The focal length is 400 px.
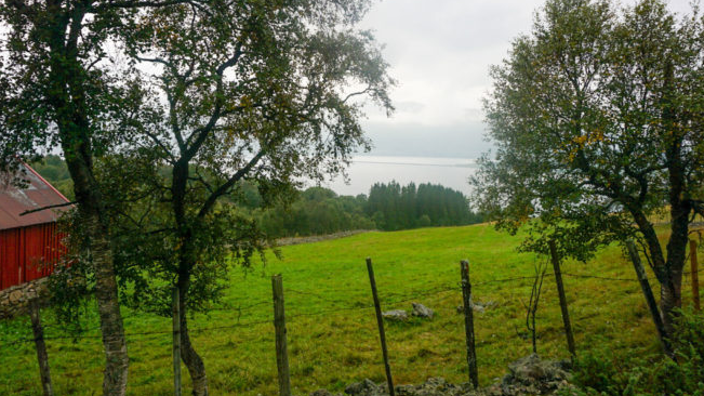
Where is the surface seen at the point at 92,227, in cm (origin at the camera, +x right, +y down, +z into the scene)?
(-549, 62, 840)

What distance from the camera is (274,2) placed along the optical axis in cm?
876

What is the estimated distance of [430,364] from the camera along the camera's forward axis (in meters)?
13.7

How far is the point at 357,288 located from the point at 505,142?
16.9m

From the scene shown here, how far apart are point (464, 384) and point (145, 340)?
16.0 m

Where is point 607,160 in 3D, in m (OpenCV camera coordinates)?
(7.52, -1.10, 11.61)

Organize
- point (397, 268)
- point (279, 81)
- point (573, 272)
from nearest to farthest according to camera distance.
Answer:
point (279, 81), point (573, 272), point (397, 268)

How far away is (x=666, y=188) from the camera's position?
1223cm

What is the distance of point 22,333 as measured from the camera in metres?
20.2

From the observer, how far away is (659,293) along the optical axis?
17490mm

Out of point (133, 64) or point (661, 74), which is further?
point (661, 74)

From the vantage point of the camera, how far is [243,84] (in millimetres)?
9054

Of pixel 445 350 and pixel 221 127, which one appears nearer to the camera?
pixel 221 127

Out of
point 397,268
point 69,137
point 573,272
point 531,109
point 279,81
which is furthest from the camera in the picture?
point 397,268

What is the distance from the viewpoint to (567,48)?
13.1 metres

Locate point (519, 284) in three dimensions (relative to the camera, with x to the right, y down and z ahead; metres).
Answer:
(10.47, 5.35, 24.88)

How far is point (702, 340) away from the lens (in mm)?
6633

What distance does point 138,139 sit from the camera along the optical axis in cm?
999

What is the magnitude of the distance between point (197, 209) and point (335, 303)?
14590 mm

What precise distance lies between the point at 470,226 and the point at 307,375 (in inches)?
2405

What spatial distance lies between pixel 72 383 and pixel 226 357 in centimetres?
510

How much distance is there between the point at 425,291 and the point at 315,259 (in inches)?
925

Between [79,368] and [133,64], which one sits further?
[79,368]
